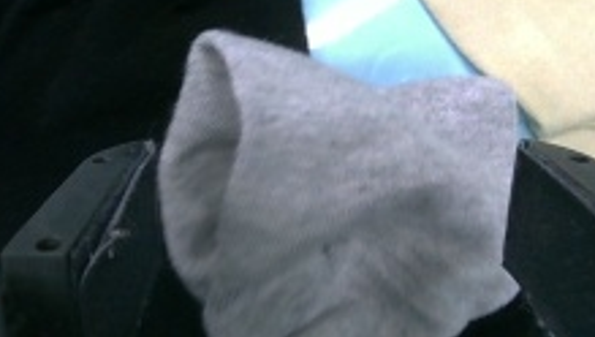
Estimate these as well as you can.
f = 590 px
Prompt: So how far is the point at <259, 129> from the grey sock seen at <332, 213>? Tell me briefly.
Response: 2.2 centimeters

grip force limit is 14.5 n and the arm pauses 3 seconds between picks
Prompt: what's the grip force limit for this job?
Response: 14.5 n

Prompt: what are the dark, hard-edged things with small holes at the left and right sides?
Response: the gripper's jaws

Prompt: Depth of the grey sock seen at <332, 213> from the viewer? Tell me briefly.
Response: Looks like 11.3 centimeters.

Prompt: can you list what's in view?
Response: grey fabric, two gripper jaws, something light blue, something beige, a black background

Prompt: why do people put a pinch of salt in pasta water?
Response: it seasons the pasta while it cooks.

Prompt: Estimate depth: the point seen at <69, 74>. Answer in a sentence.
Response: The point seen at <69, 74> sits about 13.3 centimeters away.

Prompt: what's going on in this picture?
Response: a soft piece of grey fabric sits between the two black jaws of a gripper, with black, light blue and beige areas behind it.

